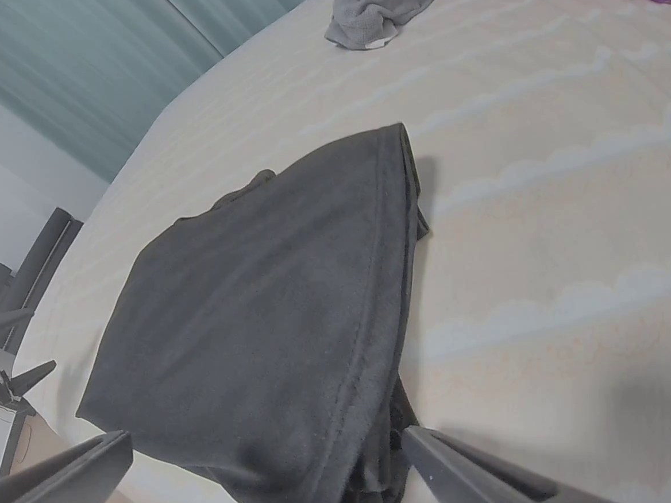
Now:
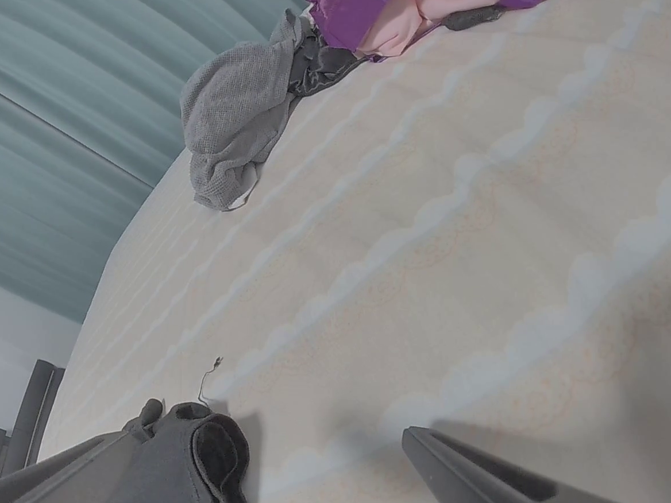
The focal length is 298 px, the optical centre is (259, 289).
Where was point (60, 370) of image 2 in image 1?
[77, 222]
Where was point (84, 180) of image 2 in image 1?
[153, 33]
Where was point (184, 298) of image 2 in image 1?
[302, 107]
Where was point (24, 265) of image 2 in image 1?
[65, 110]
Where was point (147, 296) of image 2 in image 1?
[238, 118]
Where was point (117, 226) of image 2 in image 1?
[173, 89]
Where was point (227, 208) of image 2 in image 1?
[362, 47]
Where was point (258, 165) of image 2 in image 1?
[398, 24]
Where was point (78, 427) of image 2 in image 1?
[119, 240]
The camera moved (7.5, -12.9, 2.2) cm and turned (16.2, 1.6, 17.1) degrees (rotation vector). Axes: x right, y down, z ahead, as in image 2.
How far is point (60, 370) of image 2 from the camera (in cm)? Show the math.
In image 1: (77, 222)
Lens distortion: too large to triangulate
Depth by eye ~ 217.5 cm
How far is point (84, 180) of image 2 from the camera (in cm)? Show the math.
In image 1: (153, 33)
Lens distortion: too large to triangulate
Depth by eye ~ 152.6 cm
